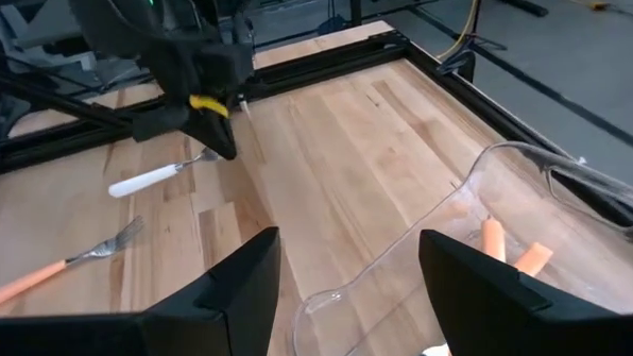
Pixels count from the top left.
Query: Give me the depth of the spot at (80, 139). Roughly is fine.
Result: 22 in.
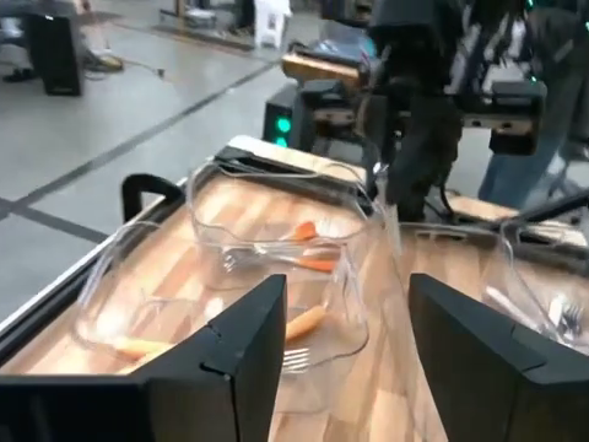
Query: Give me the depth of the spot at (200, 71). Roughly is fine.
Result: 161 in.
